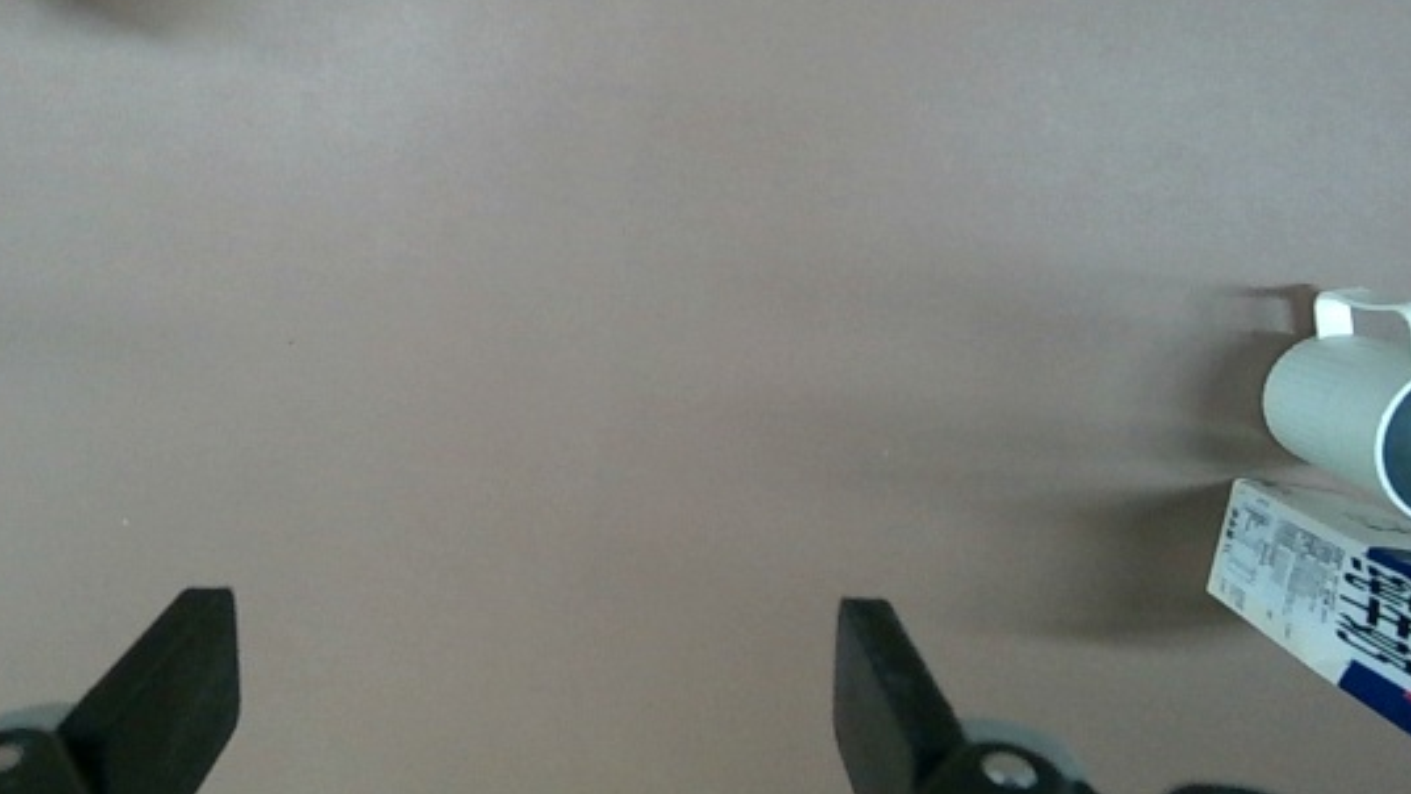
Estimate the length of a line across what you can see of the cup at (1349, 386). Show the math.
Real size ≈ 10.2 cm
Endpoints: (1349, 290), (1349, 479)
Size in the image = 479 - 290 = 189 px
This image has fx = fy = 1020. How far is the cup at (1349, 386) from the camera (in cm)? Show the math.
Distance = focal length · real size / size in the image = 1020 · 10.2 / 189 = 55.0 cm
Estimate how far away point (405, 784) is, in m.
0.63
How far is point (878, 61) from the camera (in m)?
0.57
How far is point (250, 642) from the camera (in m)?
0.62
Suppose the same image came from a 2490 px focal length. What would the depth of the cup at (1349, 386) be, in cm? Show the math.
Distance = focal length · real size / size in the image = 2490 · 10.2 / 189 = 134.4 cm
